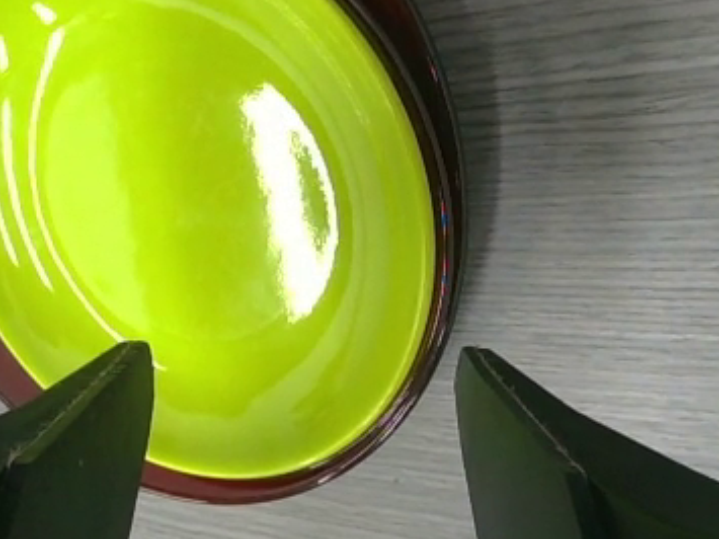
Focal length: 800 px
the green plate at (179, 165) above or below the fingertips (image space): Above
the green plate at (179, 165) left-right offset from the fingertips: Left by 32 mm
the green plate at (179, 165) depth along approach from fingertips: 69 mm
